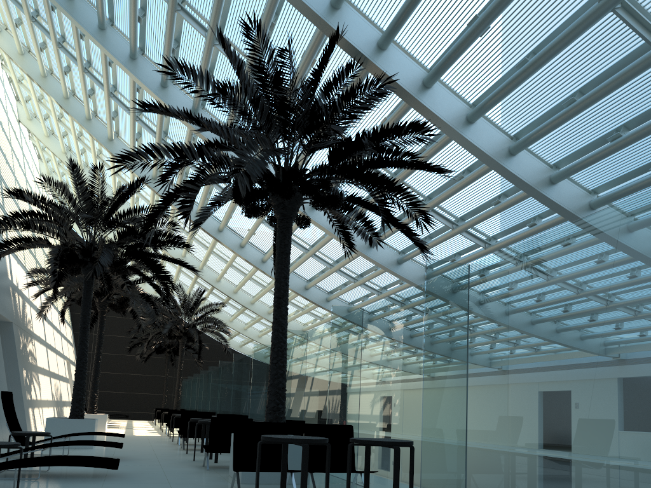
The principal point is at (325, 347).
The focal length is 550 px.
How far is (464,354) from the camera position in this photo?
18.7 ft

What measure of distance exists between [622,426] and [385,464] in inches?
151

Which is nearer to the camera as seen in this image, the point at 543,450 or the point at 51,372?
the point at 543,450

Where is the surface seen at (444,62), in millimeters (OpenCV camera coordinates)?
(1860, -4441, 8648)

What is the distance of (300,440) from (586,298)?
2.79 m

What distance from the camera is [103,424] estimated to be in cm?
1798

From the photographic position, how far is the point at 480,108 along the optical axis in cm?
912

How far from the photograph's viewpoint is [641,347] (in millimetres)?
3764

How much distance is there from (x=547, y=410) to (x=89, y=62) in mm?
17259

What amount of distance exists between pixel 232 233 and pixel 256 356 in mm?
8242

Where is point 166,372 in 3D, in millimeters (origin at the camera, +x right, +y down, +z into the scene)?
(-9784, 1539, 34188)

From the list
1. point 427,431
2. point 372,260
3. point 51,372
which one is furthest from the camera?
point 51,372

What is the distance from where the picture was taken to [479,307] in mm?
5590

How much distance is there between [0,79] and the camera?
2047 centimetres

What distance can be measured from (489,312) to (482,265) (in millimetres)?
507

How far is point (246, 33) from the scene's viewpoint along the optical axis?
7.71 meters

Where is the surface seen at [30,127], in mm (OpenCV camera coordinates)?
(-12835, -9574, 24142)

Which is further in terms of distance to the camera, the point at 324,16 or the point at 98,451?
the point at 98,451

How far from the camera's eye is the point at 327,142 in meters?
8.11

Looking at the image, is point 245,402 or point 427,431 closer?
point 427,431

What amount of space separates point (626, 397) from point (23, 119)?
27294 mm

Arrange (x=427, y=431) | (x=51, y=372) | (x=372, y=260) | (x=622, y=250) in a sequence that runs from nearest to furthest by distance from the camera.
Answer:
(x=622, y=250)
(x=427, y=431)
(x=372, y=260)
(x=51, y=372)

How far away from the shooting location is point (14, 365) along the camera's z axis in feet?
52.0
